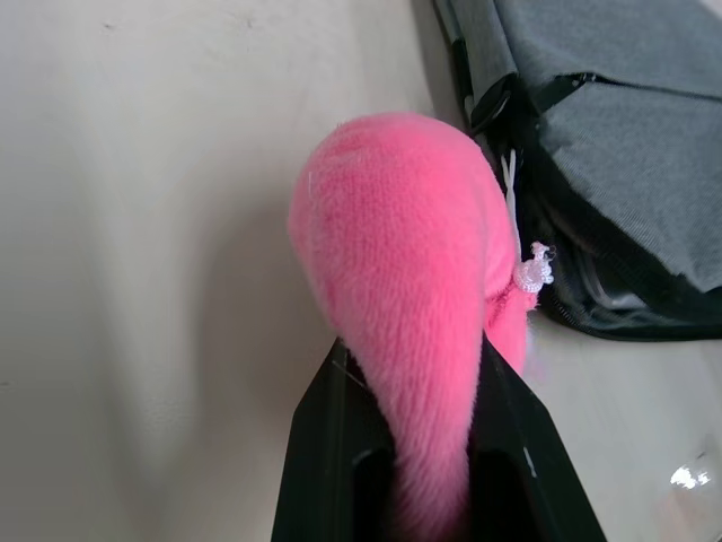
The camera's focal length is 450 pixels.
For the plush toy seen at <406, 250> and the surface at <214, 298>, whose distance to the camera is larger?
the surface at <214, 298>
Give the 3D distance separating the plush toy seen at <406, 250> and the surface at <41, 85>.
11.8 centimetres
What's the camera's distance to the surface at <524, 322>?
11.6 centimetres
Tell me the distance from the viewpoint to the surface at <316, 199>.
7.3 centimetres
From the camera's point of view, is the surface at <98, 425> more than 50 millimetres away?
yes
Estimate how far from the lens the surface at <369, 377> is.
6.2 centimetres
